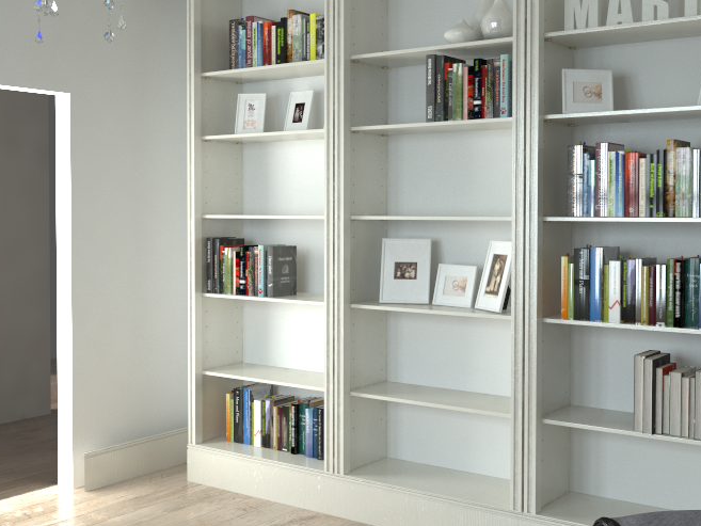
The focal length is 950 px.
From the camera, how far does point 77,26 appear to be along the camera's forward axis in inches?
189

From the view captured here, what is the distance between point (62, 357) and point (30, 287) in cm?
178

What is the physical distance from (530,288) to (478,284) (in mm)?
583

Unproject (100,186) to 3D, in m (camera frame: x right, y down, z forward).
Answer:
(-1.30, -0.40, 4.95)

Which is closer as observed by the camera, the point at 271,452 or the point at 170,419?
the point at 271,452

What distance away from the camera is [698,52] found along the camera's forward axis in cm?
369

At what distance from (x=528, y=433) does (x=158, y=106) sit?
2759mm

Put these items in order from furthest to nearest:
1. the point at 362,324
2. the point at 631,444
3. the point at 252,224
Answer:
1. the point at 252,224
2. the point at 362,324
3. the point at 631,444

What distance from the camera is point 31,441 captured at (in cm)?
590

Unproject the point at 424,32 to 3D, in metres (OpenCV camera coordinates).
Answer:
(0.35, -1.10, 4.46)

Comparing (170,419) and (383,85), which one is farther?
(170,419)

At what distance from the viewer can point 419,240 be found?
4.41m

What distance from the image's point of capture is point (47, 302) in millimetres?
6625

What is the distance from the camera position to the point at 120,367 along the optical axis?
16.7 feet

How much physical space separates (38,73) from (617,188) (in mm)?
2816

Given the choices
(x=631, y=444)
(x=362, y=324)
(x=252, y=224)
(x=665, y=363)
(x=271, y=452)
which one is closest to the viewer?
(x=665, y=363)

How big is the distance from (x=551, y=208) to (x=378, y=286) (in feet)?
3.45

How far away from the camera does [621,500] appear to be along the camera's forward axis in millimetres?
3966

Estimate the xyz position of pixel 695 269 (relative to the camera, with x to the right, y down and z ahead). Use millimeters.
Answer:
(1273, 24, 3457)

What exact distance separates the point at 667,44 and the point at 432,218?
1198 mm

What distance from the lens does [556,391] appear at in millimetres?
3976

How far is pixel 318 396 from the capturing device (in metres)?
4.95

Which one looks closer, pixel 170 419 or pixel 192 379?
pixel 192 379
